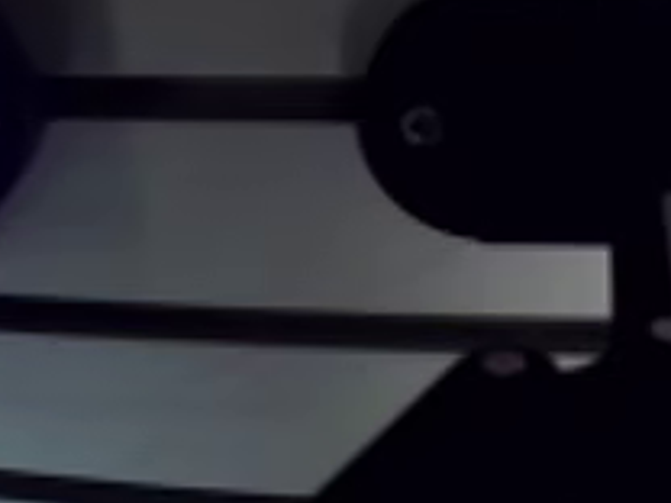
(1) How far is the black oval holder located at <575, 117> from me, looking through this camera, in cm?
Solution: Approx. 20.5 centimeters.
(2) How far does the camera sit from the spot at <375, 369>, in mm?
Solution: Approx. 253 millimeters.
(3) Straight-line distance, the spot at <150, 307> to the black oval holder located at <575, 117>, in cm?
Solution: Approx. 10.4 centimeters.
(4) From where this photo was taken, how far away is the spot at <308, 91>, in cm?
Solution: Approx. 23.0 centimeters.
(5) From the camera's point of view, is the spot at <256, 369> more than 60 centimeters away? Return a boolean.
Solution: False
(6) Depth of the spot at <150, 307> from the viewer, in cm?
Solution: Approx. 26.2 centimeters.
